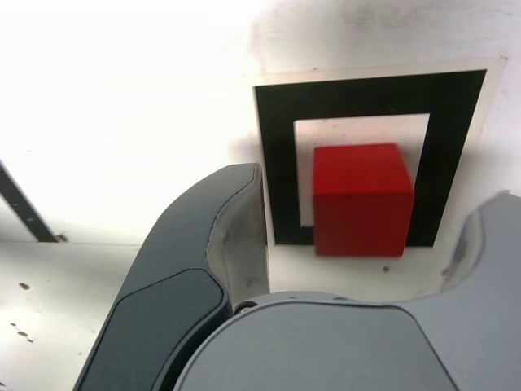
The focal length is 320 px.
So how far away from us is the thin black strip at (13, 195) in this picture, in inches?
8.6 inches.
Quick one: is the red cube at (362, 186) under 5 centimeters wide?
Yes.
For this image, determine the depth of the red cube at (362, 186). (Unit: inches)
5.2 inches.
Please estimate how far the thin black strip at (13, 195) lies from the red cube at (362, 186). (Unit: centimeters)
23.1 centimeters.
